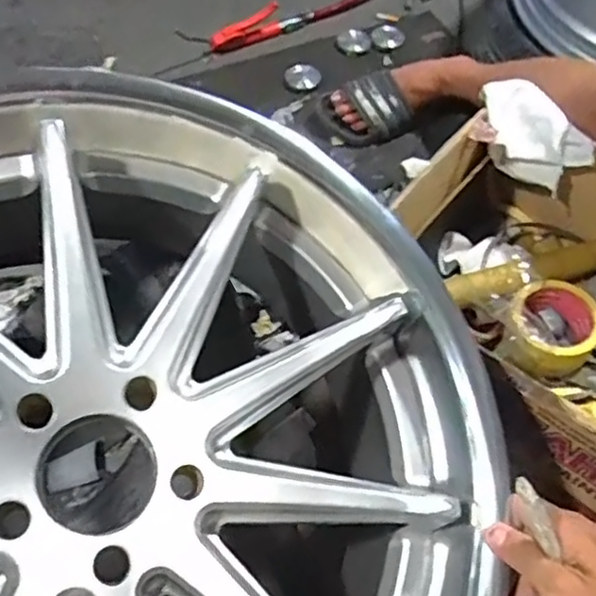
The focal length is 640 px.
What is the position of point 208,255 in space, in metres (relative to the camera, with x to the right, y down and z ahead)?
(-0.063, -0.030, 0.457)

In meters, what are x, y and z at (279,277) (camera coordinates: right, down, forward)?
(-0.016, -0.018, 0.569)

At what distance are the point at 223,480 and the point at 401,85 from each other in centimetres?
73.8

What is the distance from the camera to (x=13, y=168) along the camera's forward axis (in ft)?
1.559

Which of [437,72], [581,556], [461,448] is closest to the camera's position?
[581,556]

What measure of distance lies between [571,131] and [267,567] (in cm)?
54.1

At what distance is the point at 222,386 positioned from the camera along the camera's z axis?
45.1 centimetres

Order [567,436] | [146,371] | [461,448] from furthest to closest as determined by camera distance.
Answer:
[567,436]
[461,448]
[146,371]

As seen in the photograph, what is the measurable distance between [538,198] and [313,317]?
381 mm

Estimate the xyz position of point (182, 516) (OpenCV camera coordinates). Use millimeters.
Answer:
(-74, 139, 409)

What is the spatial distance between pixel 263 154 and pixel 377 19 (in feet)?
2.635

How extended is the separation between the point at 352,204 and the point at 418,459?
0.204 meters

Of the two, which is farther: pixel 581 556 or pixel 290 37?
pixel 290 37

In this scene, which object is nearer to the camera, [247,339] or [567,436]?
[567,436]

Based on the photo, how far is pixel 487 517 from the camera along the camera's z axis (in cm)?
43.4

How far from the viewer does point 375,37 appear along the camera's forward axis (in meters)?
1.143

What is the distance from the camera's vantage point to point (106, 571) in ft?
1.308

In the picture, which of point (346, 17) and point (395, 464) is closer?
point (395, 464)

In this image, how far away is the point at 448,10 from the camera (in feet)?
3.941

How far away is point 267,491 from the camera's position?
424 mm

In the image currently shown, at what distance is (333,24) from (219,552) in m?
0.980

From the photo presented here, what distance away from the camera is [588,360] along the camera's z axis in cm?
69.6

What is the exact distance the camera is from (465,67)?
90.8 cm
